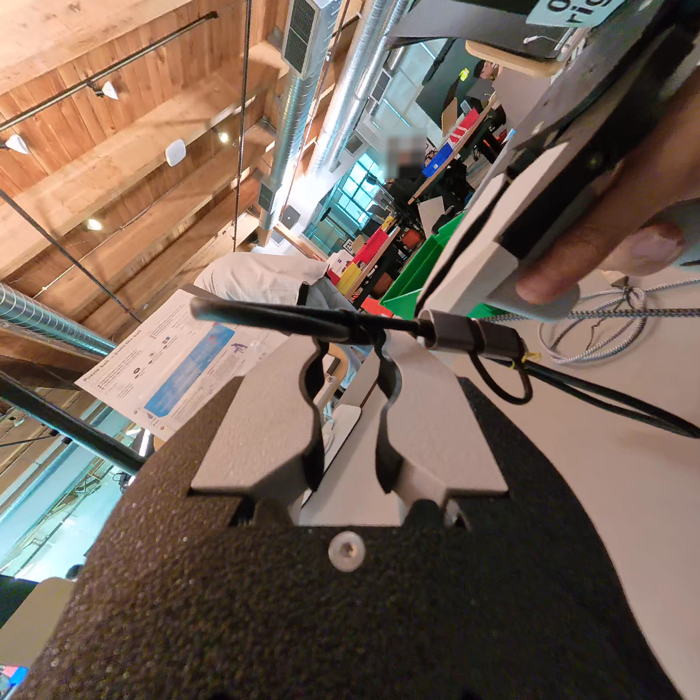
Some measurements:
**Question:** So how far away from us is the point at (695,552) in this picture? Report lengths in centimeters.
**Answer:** The depth is 14.6 cm.

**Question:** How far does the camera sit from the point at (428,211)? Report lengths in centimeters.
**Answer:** It's roughly 336.0 cm from the lens.

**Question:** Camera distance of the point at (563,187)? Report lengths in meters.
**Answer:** I'd say 0.105 m.

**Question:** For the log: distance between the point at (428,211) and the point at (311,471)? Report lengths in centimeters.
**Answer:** My estimate is 377.3 cm.

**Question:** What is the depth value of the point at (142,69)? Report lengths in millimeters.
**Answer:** The point at (142,69) sits about 2730 mm away.

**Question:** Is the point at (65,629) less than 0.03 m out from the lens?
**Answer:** no

